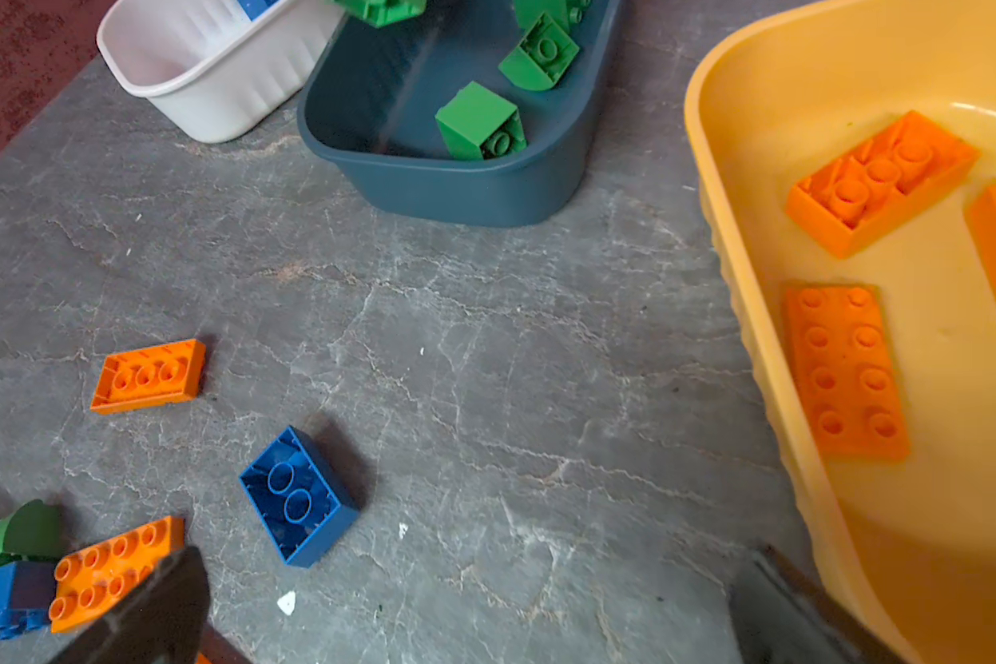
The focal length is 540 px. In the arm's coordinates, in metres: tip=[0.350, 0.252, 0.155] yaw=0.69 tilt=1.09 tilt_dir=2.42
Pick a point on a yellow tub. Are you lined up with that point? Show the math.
Yellow tub: at (735, 270)
Spot straight below the gripper: (566, 622)
Gap right in the picture ~ 0.079 m
Gap up in the picture ~ 0.092 m
Picture right, in the arm's axes = (cos(yaw), sin(yaw)) = (cos(0.69), sin(0.69)) = (0.771, 0.637)
Picture up, in the arm's axes = (-sin(yaw), cos(yaw)) = (-0.637, 0.771)
Move = gap right * picture right + gap up * picture up = 0.079 * (0.771, 0.637) + 0.092 * (-0.637, 0.771) = (0.002, 0.121) m
New position = tip + move = (0.350, 0.252) + (0.002, 0.121) = (0.352, 0.373) m
Distance to move = sqrt(0.002**2 + 0.121**2) = 0.121 m
Lined up (within 0.02 m)? 0.121 >= 0.02, so no
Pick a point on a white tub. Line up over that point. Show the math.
White tub: at (202, 97)
Spot straight below the gripper: (566, 622)
Gap right in the picture ~ -0.206 m
Gap up in the picture ~ 0.289 m
Picture right, in the arm's axes = (cos(yaw), sin(yaw)) = (cos(0.69), sin(0.69)) = (0.771, 0.637)
Picture up, in the arm's axes = (-sin(yaw), cos(yaw)) = (-0.637, 0.771)
Move = gap right * picture right + gap up * picture up = -0.206 * (0.771, 0.637) + 0.289 * (-0.637, 0.771) = (-0.343, 0.092) m
New position = tip + move = (0.350, 0.252) + (-0.343, 0.092) = (0.007, 0.344) m
Distance to move = sqrt((-0.343)**2 + 0.092**2) = 0.355 m
Lined up before moving (within 0.02 m)? 0.355 >= 0.02, so no
